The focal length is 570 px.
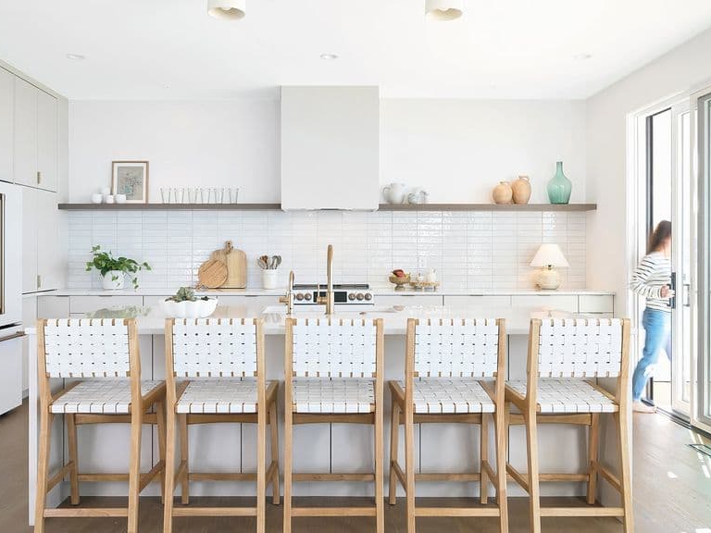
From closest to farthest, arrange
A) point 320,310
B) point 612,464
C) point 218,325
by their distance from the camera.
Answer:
point 218,325
point 612,464
point 320,310

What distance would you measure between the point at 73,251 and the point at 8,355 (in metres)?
1.56

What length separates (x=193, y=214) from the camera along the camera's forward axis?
5.57 m

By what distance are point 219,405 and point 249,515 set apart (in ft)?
1.84

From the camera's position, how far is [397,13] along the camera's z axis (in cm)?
357

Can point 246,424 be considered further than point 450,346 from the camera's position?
Yes

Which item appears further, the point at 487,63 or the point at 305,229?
the point at 305,229

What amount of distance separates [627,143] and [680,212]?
0.88m

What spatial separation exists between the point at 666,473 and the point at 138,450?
2.89m

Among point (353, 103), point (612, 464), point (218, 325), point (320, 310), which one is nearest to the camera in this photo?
point (218, 325)

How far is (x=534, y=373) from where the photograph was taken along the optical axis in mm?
2402

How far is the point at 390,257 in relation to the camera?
5.65 m

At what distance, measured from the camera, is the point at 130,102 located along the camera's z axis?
5547mm

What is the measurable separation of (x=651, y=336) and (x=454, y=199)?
7.07 feet

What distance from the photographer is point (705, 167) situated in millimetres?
4046

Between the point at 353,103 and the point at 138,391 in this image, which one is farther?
the point at 353,103

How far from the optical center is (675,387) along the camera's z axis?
14.8 ft

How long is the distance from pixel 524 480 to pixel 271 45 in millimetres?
3312

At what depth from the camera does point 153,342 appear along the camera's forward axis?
2782 mm

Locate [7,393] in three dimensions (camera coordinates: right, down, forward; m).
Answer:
(-2.68, 0.98, 4.26)

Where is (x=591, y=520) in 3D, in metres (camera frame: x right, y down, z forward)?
(1.10, 1.19, 2.69)

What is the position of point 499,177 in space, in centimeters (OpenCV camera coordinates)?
(143, -89, 571)

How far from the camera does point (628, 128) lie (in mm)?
4913
